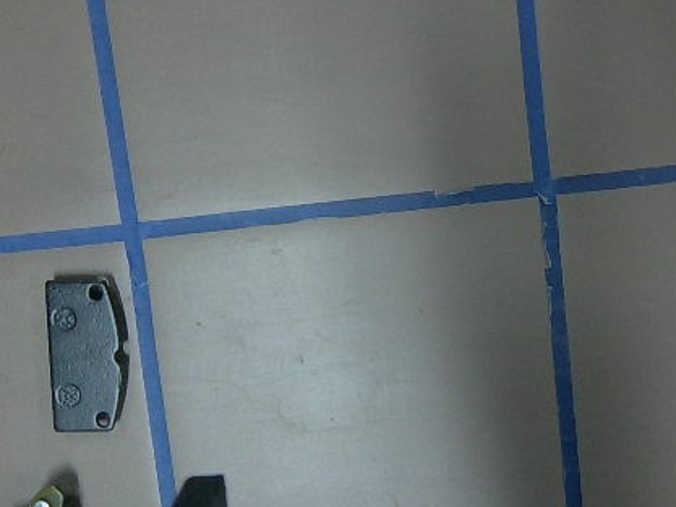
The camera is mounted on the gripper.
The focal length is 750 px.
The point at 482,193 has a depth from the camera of 0.42 metres.
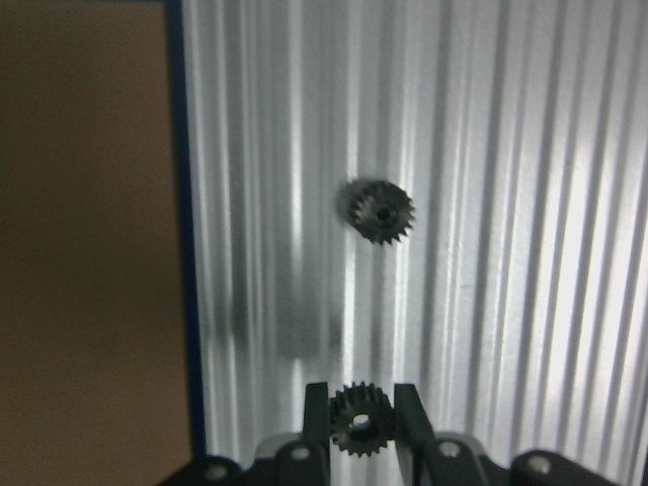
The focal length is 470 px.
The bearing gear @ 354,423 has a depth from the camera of 0.14 metres.
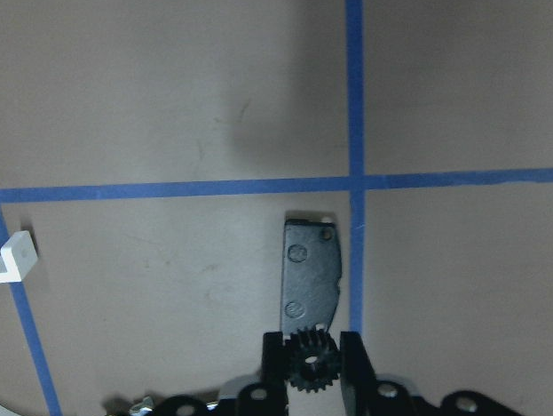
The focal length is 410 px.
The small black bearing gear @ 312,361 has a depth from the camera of 0.16 metres.
